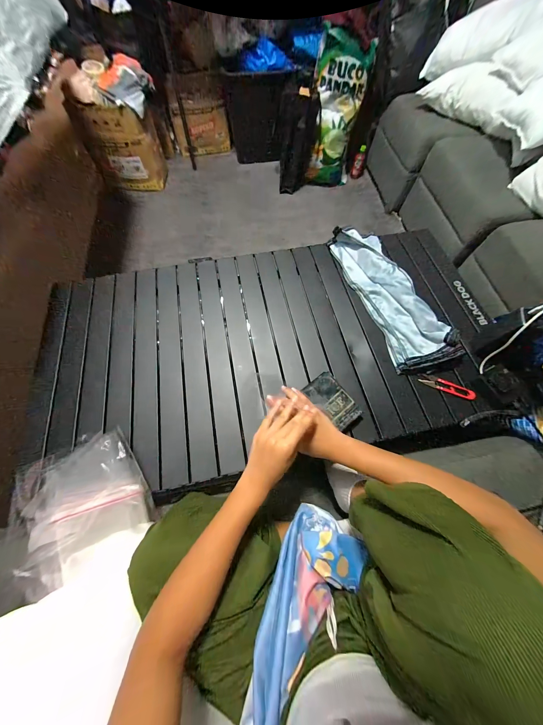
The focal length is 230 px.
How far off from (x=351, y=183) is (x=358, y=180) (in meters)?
0.066

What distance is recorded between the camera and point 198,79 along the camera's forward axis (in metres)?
1.365

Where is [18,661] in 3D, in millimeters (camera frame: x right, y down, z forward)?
(-343, 404, 315)

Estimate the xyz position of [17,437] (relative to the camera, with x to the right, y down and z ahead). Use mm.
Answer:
(-674, 198, 618)

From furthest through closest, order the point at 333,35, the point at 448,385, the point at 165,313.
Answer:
the point at 333,35 → the point at 165,313 → the point at 448,385

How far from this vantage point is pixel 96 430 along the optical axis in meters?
0.505

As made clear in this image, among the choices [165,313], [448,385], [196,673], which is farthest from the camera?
[165,313]

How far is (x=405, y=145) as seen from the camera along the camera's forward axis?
4.011ft

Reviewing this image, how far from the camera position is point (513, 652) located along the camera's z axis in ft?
0.550

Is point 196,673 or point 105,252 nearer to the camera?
point 196,673

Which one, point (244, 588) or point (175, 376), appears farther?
point (175, 376)

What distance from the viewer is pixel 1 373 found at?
21.96 inches

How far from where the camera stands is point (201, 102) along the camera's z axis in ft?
4.758

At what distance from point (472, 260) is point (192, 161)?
1.826 metres

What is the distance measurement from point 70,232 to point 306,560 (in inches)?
69.35

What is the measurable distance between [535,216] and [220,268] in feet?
3.852

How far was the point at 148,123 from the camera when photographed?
131.0 cm

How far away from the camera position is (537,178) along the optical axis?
0.830m

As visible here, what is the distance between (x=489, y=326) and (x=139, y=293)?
93.7 cm

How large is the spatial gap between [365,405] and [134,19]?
2174 mm

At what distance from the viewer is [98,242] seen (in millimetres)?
1367

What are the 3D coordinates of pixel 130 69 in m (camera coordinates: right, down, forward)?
(-0.717, -1.486, 1.180)

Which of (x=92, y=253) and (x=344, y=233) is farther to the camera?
(x=92, y=253)
